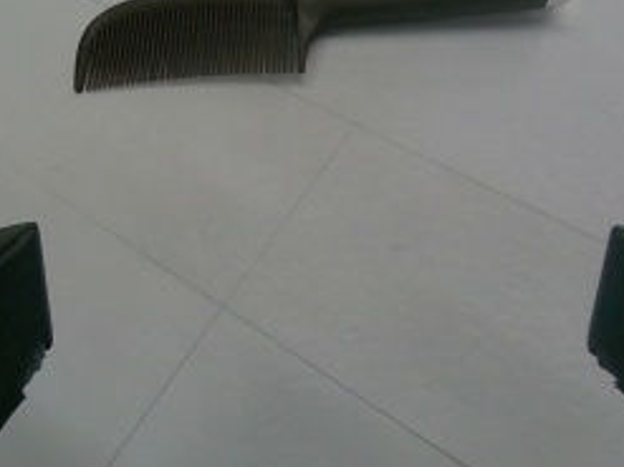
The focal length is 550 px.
(1) Is the comb at (238, 29) in excess of 4.4 inches from the lens? Yes or no?
Solution: yes
(2) Where along the depth axis is the spot at (562, 251), counting from the camera? Answer in inches.
Solution: 8.0 inches
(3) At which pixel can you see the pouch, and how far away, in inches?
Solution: I'd need a view that shows the pouch, and this one doesn't.
